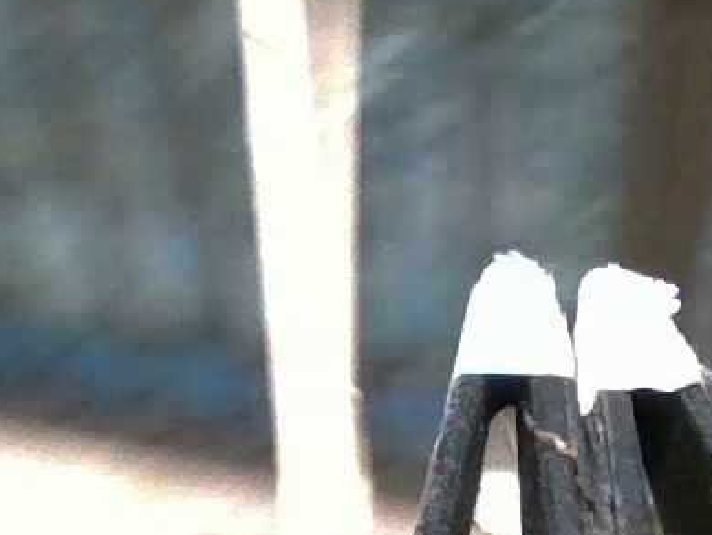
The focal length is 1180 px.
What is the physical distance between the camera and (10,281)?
1.363 metres

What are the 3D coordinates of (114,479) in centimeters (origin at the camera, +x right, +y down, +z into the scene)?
(-28.5, 25.8, 145.6)

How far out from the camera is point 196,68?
1.049m

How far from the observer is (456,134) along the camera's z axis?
3.332 feet

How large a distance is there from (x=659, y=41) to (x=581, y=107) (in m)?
0.095

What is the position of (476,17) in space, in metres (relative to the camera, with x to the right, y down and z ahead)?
(0.098, -0.191, 0.929)

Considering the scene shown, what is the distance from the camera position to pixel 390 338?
4.043 feet

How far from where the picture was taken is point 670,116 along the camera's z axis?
0.925 m

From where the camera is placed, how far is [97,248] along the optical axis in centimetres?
126.8

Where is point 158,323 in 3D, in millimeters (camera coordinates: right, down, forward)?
(-210, 65, 1333)

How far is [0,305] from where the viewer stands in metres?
1.405

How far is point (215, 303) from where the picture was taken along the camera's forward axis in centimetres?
127.4

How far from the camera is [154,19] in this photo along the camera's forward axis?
1028 millimetres
